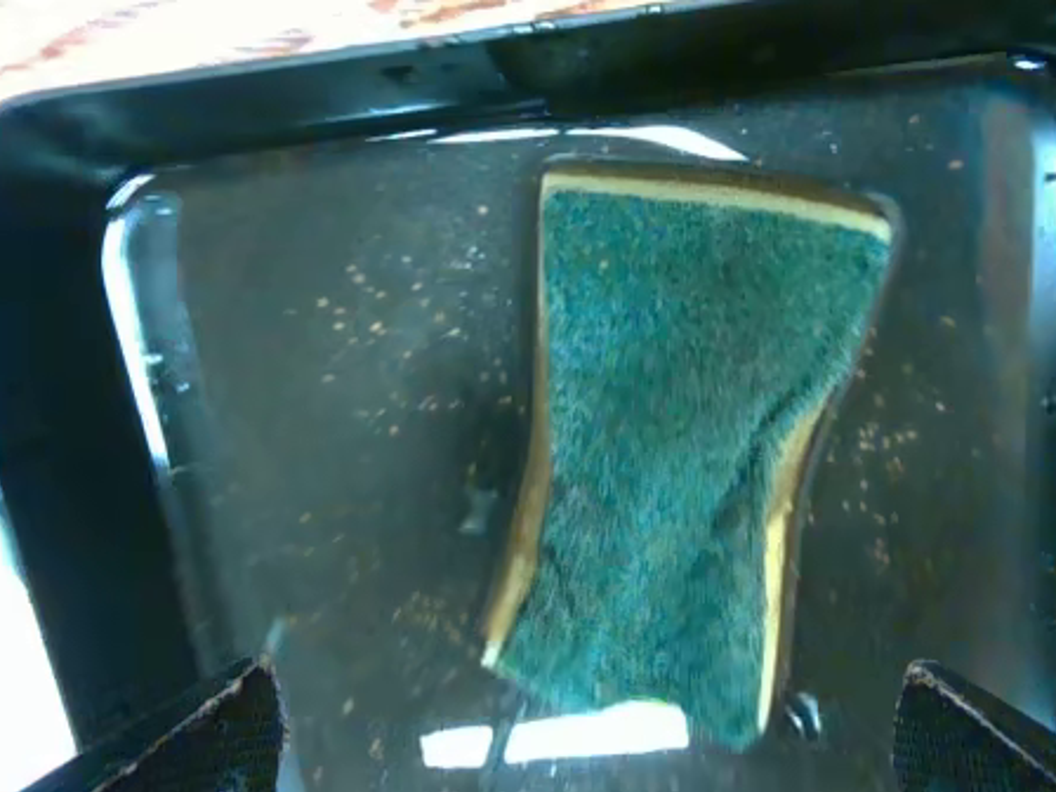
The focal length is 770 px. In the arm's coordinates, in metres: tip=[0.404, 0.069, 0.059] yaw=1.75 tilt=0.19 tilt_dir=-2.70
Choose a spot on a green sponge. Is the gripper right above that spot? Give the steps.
Green sponge: pixel (689, 449)
Where the gripper would land: (596, 570)
Offset right in the picture: about 0.014 m
Offset up in the picture: about 0.023 m
Picture right, in the arm's axes = (cos(yaw), sin(yaw)) = (cos(1.75), sin(1.75)) = (-0.178, 0.984)
Picture up, in the arm's axes = (-sin(yaw), cos(yaw)) = (-0.984, -0.178)
Move = offset right * picture right + offset up * picture up = 0.014 * (-0.178, 0.984) + 0.023 * (-0.984, -0.178) = (-0.025, 0.010) m
Target = tip + move = (0.404, 0.069) + (-0.025, 0.010) = (0.379, 0.079) m
Distance to move = sqrt((-0.025)^2 + 0.010^2) = 0.027 m
Lined up (within 0.02 m)? 0.027 >= 0.02, so no
